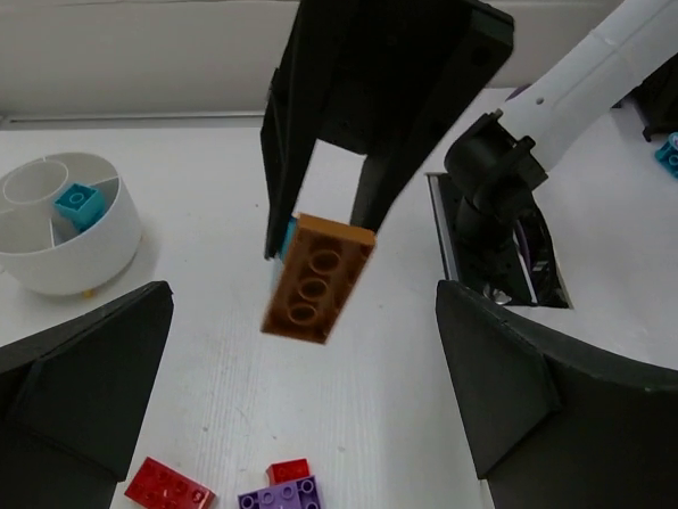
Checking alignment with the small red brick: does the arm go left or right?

Left!

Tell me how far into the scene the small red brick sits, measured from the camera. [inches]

I'd say 14.4 inches.

